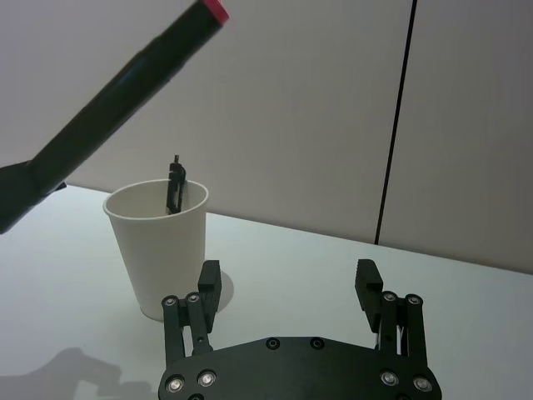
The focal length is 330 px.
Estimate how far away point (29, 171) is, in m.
0.142
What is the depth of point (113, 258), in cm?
39.6
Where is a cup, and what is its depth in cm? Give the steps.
Location: (161, 246)
Opposite edges: (124, 260), (205, 230)
Size in pixels = √((205 - 124)² + (260 - 230)²) = 86 px
Actual size ≈ 7.2 cm
Distance = focal length · actual size / size in pixels = 330 · 7.2 / 86 = 27.6 cm
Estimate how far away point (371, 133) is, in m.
0.388
